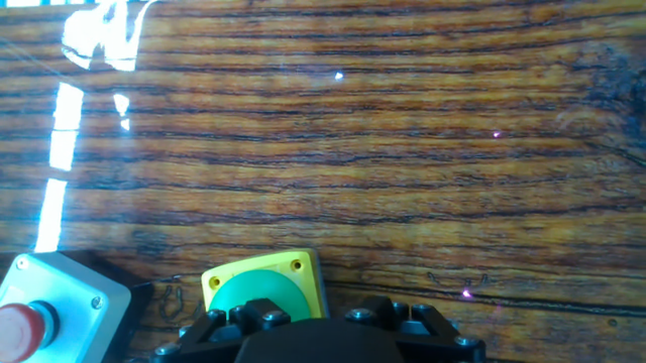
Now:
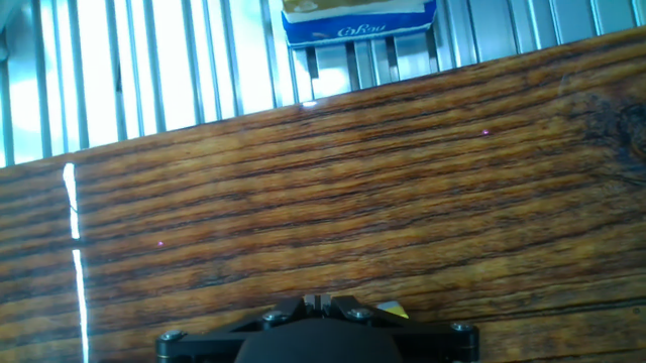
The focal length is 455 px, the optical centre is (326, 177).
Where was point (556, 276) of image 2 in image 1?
[518, 259]
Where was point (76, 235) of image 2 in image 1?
out of view
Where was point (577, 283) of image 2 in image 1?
[543, 273]
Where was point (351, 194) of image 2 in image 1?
[290, 113]
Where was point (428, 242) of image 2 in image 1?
[368, 187]
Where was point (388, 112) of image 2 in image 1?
[354, 25]
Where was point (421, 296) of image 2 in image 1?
[346, 250]
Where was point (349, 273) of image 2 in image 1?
[267, 206]
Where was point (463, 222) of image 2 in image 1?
[416, 171]
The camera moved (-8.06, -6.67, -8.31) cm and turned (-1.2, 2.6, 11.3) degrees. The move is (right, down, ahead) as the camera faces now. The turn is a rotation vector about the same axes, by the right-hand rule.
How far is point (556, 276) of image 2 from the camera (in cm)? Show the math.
Match in image 1: (518, 259)
Lens distortion: small
Without the rotation = (518, 259) rotated by (1.2, -2.6, -11.3) degrees = (505, 212)
Shift in y = 212 − 276 = -64 px
Pixels from centre = 212 − 177 = 35 px
Depth = (focal length × move down − pixels from centre × move ahead) ÷ shift = (455 × (-6.67) − 35 × (-8.31)) ÷ (-64) = (-3034.85 − (-290.85)) ÷ (-64) = -2744 ÷ (-64) = 42.9 cm
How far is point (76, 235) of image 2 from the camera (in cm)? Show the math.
Match in image 1: out of view, so can't triangulate
Depth ≈ 45.5 cm
